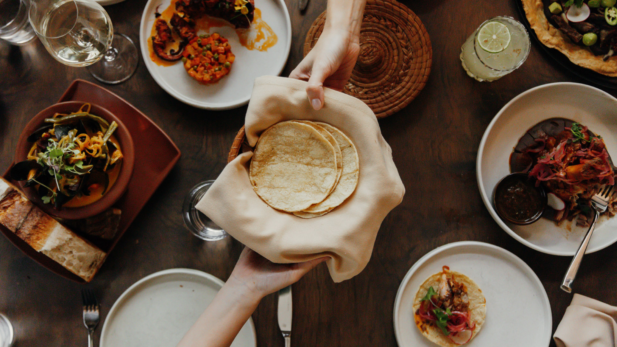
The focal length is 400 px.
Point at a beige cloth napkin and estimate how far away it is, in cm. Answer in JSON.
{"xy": [331, 226], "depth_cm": 54.0}
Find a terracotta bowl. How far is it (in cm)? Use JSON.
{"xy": [110, 191], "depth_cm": 55.7}
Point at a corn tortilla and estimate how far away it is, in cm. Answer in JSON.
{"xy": [345, 174], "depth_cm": 56.0}
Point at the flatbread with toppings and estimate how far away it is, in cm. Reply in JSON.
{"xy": [449, 308], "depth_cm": 63.5}
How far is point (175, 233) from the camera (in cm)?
68.2
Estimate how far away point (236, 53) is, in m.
0.694
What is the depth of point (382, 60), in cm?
67.9
